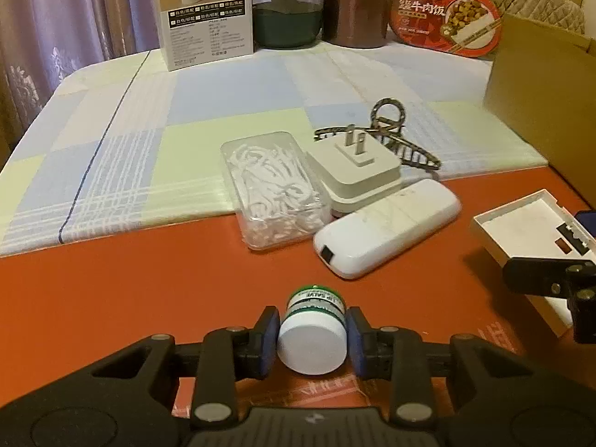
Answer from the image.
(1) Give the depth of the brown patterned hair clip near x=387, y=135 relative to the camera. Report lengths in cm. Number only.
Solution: 27.3
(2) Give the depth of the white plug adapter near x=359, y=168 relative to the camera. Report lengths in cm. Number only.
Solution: 23.1
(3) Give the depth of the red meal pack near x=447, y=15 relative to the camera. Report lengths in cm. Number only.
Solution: 47.6
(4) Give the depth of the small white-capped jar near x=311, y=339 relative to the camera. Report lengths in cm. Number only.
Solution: 13.3
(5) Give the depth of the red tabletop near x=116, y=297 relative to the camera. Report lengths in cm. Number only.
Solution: 18.5
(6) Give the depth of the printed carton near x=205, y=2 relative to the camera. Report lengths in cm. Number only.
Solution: 37.0
